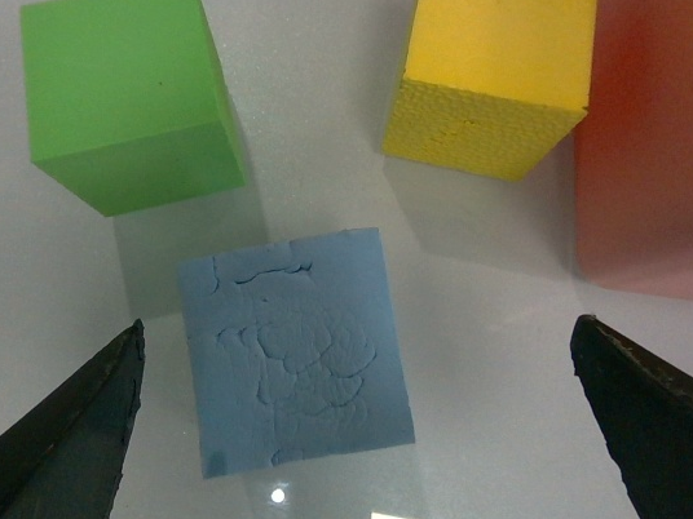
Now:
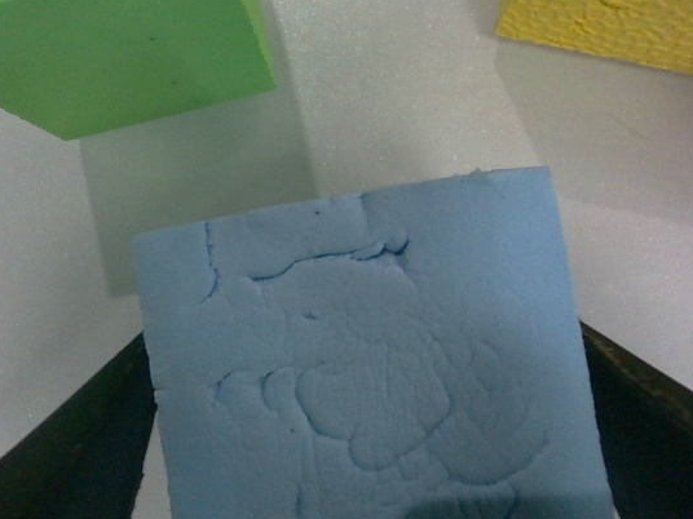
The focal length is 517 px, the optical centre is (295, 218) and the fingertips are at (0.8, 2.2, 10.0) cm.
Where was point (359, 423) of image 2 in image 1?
[288, 351]
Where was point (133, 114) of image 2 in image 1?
[153, 200]
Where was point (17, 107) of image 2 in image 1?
[87, 196]
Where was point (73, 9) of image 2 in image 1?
[139, 148]
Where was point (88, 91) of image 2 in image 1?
[132, 187]
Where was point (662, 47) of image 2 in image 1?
[473, 163]
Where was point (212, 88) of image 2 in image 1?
[206, 185]
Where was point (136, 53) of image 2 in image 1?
[166, 167]
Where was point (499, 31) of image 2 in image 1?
[383, 151]
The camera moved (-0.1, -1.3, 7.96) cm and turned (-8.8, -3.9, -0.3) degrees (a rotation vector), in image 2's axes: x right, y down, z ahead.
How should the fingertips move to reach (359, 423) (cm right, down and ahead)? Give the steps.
Match in image 1: (288, 351)
Lens distortion: small
With the camera's turn undone = (288, 351) rotated by (8.8, 3.9, 0.3) degrees = (323, 269)
Disparity in y = 269 − 423 = -154 px
Pixels from centre = 269 − 218 = 51 px
Depth = (focal length × move down − pixels from centre × move ahead) ÷ disparity = (517 × (-1.3) − 51 × 7.96) ÷ (-154) = (-672.1 − 405.96) ÷ (-154) = -1078.06 ÷ (-154) = 7.0 cm
Right of the camera = (x − centre x) × depth ÷ focal length = (359 − 295) × 7.0 ÷ 517 = 0.9 cm
Down from the camera = (y − centre y) × depth ÷ focal length = (423 − 218) × 7.0 ÷ 517 = 2.8 cm
Offset = (right, down, depth) − fingertips = (0.9, 2.8, 7.0) − (0.8, 2.2, 10.0) = (0.1, 0.6, -3.0) cm
Is that point where the fingertips would close? maybe
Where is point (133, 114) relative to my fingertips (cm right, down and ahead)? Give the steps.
Match in image 1: (153, 200)
Lens distortion: small
With the camera's turn undone = (153, 200) rotated by (8.8, 3.9, 0.3) degrees = (188, 120)
Disparity in x = 188 − 133 = 55 px
Pixels from centre = 188 − 295 = -107 px
Depth = (focal length × move right − pixels from centre × move ahead) ÷ disparity = (517 × (-0.1) − (-107) × 7.96) ÷ 55 = (-51.7 − (-851.72)) ÷ 55 = 800.02 ÷ 55 = 14.5 cm
Right of the camera = (x − centre x) × depth ÷ focal length = (133 − 295) × 14.5 ÷ 517 = -4.5 cm
Down from the camera = (y − centre y) × depth ÷ focal length = (114 − 218) × 14.5 ÷ 517 = -2.9 cm
Offset = (right, down, depth) − fingertips = (-4.5, -2.9, 14.5) − (0.8, 2.2, 10.0) = (-5.3, -5.1, 4.5) cm
Is that point where the fingertips would close? no
